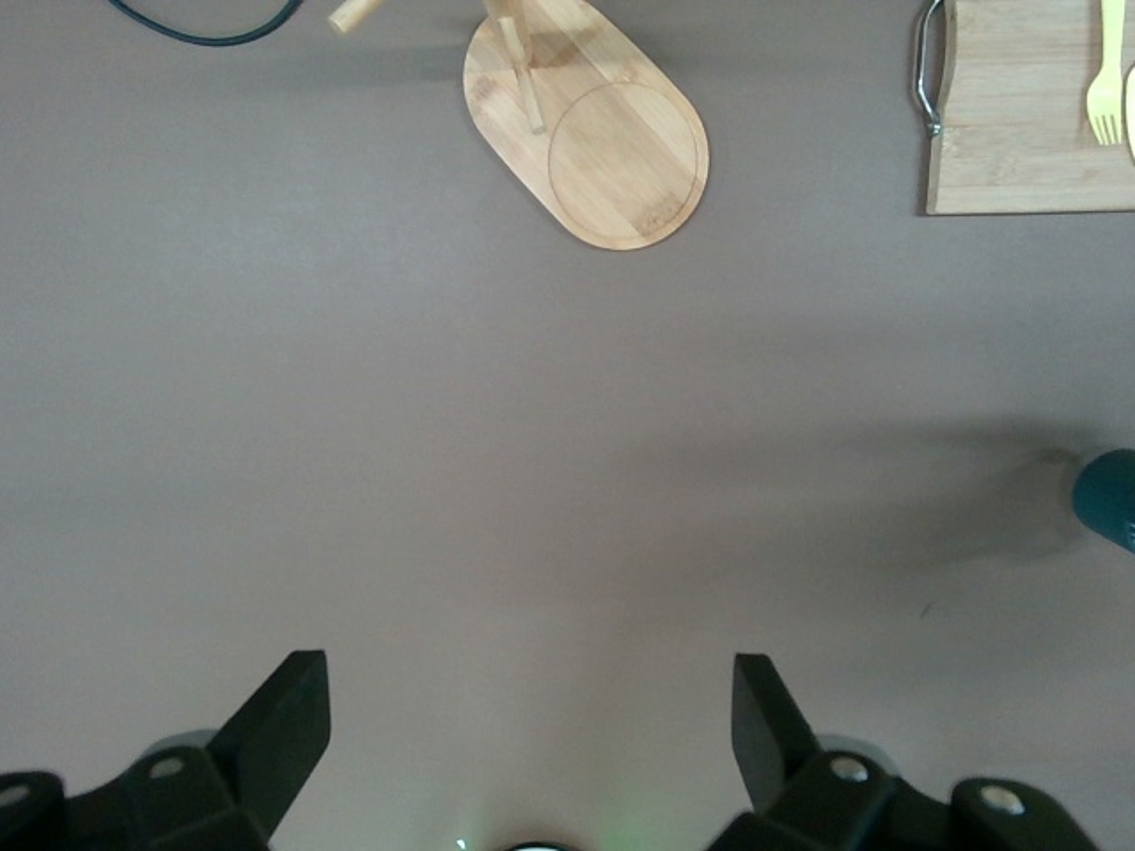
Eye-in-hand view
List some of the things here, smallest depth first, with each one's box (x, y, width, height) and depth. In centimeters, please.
- wooden cutting board: [928, 0, 207, 215]; 54.0 cm
- wooden cutting board: [465, 0, 244, 250]; 54.9 cm

